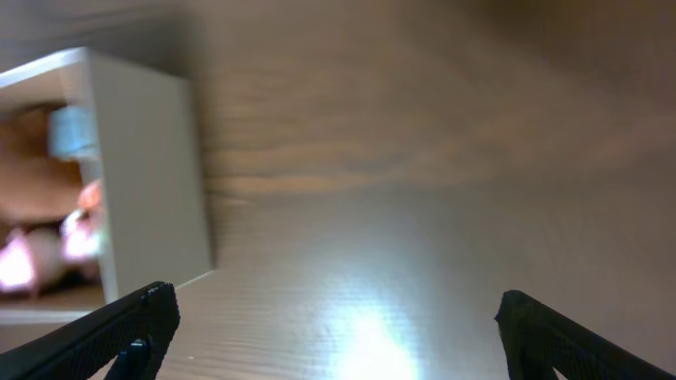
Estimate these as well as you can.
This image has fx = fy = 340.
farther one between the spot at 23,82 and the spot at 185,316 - The spot at 185,316.
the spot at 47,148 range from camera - 11.9 inches.
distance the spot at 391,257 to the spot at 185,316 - 8.7 inches.
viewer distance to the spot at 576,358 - 2.6 inches.
